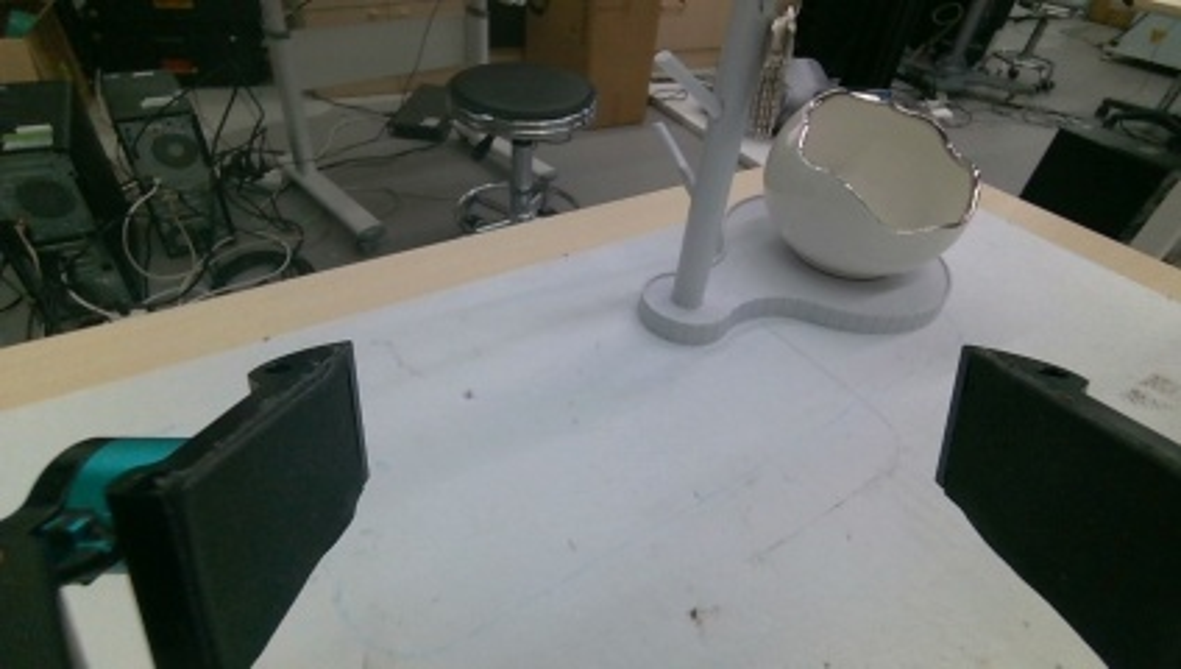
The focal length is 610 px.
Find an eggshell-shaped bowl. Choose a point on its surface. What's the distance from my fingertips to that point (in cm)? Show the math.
Where the fingertips would meet: at (642, 374), depth ≈ 11.4 cm
Eggshell-shaped bowl: at (859, 224), depth ≈ 36.5 cm
Forward = object depth - fingertip depth = 36.5 - 11.4 = 25.1 cm
Right of the fingertips ≈ 15.3 cm
Down from the fingertips ≈ -7.4 cm
Total distance = √(forward² + right² + down²) = √(25.1² + 15.3² + (-7.4)²) = 30.3 cm
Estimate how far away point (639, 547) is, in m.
0.261
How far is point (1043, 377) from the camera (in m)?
0.079
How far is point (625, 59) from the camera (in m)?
2.189
